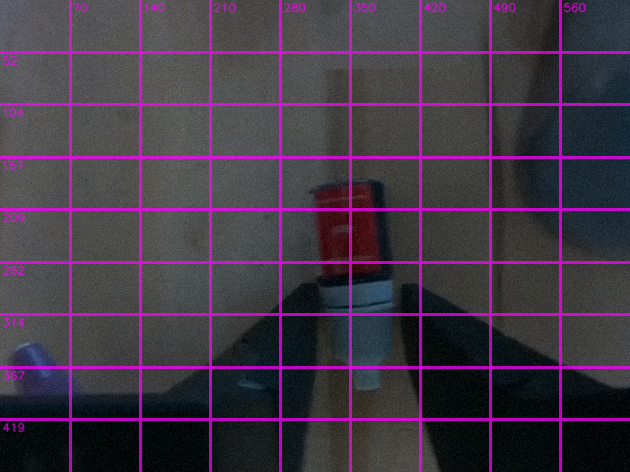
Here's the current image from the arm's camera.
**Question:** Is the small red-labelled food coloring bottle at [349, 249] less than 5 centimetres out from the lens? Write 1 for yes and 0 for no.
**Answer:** 0

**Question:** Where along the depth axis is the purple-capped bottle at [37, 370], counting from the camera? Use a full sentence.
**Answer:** The distance from the camera to the purple-capped bottle at [37, 370] is 11.1 centimetres.

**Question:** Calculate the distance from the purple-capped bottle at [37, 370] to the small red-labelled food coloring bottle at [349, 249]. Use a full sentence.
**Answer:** The straight-line distance between the purple-capped bottle at [37, 370] and the small red-labelled food coloring bottle at [349, 249] is 8.7 centimetres.

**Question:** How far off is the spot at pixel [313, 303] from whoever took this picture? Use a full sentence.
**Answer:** The range from the camera to the spot at pixel [313, 303] is 9.5 centimetres.

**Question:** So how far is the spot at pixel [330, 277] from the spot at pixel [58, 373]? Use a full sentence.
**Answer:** The spot at pixel [58, 373] lies at a distance from the spot at pixel [330, 277] of about 7.6 centimetres.

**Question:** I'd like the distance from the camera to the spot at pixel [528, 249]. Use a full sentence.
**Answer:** The spot at pixel [528, 249] is at a depth of 11.1 centimetres.

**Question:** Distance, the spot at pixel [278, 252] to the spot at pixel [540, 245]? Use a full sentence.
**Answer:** The segment joining the spot at pixel [278, 252] and the spot at pixel [540, 245] has a length of 7.0 centimetres.

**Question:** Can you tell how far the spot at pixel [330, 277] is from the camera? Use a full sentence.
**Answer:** The spot at pixel [330, 277] has a depth from the camera of 9.7 centimetres.

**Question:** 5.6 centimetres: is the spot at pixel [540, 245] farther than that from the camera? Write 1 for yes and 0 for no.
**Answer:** 1

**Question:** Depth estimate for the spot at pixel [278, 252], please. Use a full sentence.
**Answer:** The distance from the camera to the spot at pixel [278, 252] is 11.4 centimetres.

